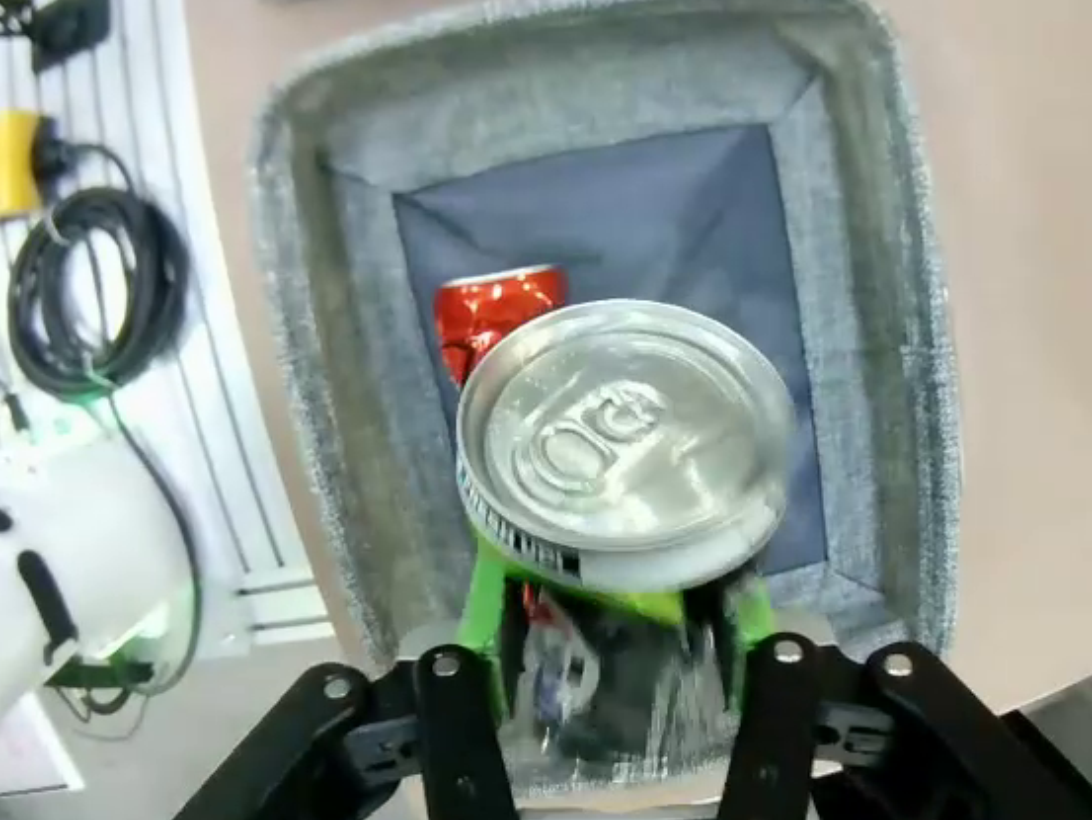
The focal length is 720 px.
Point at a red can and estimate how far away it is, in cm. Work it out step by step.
Position in the image: (480, 311)
Edges: (440, 344), (539, 265)
Size in the image = sqrt((539 - 440)^2 + (344 - 265)^2) = 127 px
Physical size ≈ 4.6 cm
Distance from the camera = focal length * physical size / size in the image = 720 * 4.6 / 127 = 26.1 cm
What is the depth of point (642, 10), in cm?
21.3
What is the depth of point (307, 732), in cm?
8.7
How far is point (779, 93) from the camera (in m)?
0.28
